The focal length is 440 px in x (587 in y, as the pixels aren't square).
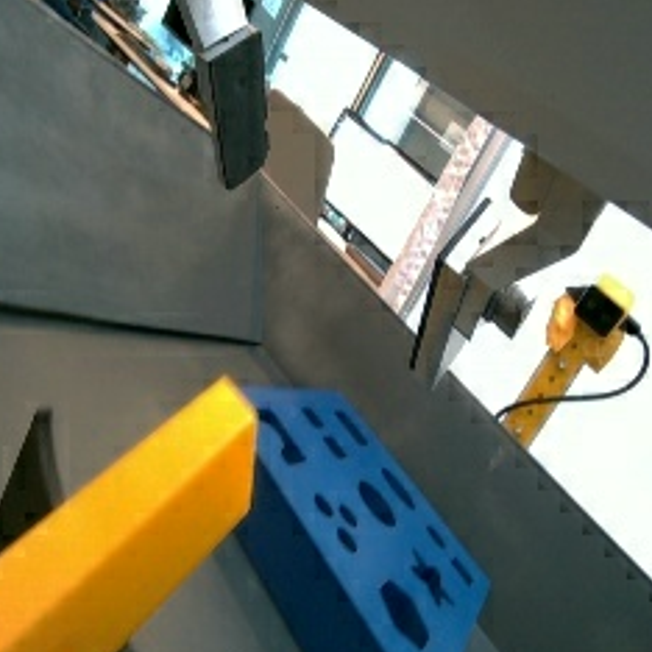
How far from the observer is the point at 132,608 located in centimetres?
14.5

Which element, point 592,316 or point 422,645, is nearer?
point 422,645

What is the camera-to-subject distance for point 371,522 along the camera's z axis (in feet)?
1.213

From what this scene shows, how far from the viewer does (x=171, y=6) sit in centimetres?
326.2

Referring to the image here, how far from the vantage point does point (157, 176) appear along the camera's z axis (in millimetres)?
475

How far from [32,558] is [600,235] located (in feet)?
7.964

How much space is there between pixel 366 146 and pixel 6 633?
257.4 centimetres

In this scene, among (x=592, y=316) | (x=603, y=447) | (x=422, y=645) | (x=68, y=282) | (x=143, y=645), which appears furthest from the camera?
(x=603, y=447)

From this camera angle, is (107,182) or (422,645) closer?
(422,645)

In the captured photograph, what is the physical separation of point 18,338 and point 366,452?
330mm

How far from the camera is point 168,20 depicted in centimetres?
325.8

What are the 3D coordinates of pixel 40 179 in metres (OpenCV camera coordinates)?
(-0.239, -0.092, 0.351)

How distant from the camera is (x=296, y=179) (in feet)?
6.022

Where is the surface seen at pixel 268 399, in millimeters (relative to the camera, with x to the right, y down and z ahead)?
(-53, 51, 400)

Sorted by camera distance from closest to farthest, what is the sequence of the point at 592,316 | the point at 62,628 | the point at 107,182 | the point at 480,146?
1. the point at 62,628
2. the point at 107,182
3. the point at 592,316
4. the point at 480,146

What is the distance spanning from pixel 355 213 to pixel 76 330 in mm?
2230

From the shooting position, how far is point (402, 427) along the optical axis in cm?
55.2

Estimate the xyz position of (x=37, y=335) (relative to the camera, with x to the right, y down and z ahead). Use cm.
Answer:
(-22.6, 0.6, 32.9)

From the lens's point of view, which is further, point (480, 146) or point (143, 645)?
point (480, 146)

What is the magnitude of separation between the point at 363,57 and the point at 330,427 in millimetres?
4599

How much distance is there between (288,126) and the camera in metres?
1.877

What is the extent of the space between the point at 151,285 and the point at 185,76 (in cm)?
309.0

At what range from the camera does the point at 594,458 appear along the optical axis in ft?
6.738
